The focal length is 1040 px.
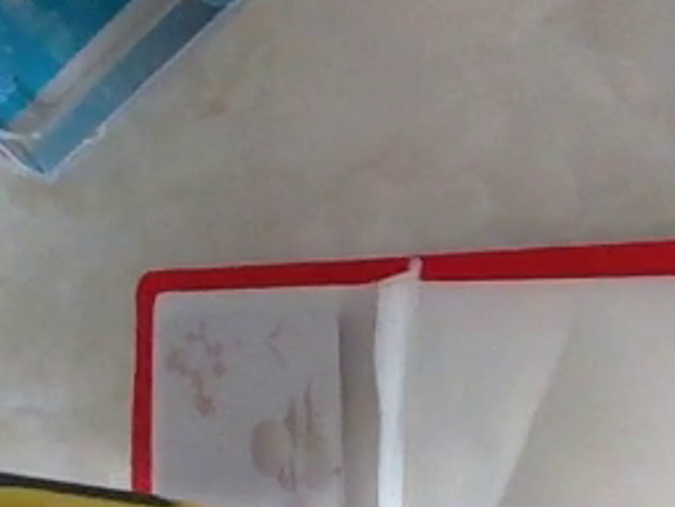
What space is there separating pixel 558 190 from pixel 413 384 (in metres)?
0.050

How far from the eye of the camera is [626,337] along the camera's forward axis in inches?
7.48

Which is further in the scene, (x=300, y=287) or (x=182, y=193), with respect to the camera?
(x=182, y=193)

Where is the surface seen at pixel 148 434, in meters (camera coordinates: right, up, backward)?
(-0.047, -0.045, -0.263)

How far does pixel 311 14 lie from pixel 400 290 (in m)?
0.070

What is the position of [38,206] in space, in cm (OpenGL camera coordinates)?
(-8.5, 1.4, -30.0)

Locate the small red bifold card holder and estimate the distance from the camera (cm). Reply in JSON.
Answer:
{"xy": [613, 416], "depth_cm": 19.0}

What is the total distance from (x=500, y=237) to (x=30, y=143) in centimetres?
14.1

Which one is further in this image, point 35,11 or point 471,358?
point 35,11

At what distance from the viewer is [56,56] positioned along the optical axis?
262 millimetres

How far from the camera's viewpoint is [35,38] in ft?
0.846

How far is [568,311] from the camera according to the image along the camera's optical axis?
0.647 feet

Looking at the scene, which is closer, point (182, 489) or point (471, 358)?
point (471, 358)

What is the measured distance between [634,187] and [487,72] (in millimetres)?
41

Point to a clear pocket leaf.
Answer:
(442, 495)

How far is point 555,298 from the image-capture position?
0.653ft

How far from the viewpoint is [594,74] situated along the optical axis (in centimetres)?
19.7

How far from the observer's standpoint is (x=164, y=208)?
0.879 feet

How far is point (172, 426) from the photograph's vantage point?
25.2cm
